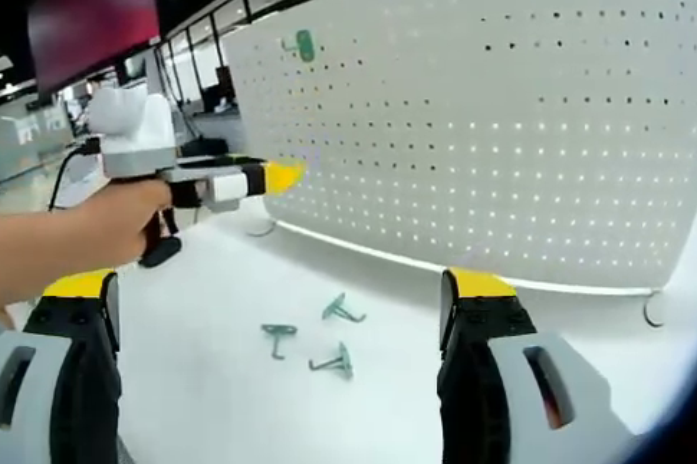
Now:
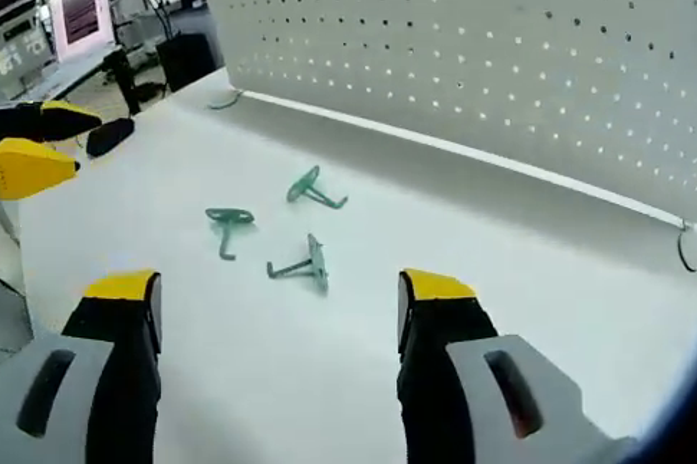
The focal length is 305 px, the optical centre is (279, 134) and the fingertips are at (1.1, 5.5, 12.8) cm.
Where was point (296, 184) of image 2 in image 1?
[329, 306]
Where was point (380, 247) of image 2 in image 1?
[394, 348]
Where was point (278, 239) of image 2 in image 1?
[315, 344]
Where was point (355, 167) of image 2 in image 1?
[372, 291]
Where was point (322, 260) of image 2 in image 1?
[349, 358]
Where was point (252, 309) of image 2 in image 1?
[297, 396]
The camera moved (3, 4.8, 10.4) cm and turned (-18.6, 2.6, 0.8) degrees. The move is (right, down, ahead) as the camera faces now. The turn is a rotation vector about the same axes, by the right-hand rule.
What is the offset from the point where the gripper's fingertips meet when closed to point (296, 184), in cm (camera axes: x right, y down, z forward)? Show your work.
In image 1: (329, 306)
Lens distortion: too large to triangulate
Depth ~ 26.6 cm
Right of the camera = (x - centre x) * depth / focal length = (296 - 279) * 26.6 / 305 = 1.5 cm
Down from the camera = (y - centre y) * depth / focal length = (184 - 134) * 26.6 / 305 = 4.4 cm
Offset = (right, down, depth) - fingertips = (1.5, 4.4, 26.6) - (1.1, 5.5, 12.8) = (0.4, -1.1, 13.8) cm
Is that point where the fingertips would close? no
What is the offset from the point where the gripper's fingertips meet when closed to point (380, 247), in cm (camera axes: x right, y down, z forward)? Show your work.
In image 1: (394, 348)
Lens distortion: too large to triangulate
Depth ~ 21.0 cm
Right of the camera ~ 7.6 cm
Down from the camera ~ 8.6 cm
Offset = (right, down, depth) - fingertips = (7.6, 8.6, 21.0) - (1.1, 5.5, 12.8) = (6.5, 3.1, 8.2) cm
Is that point where the fingertips would close? no
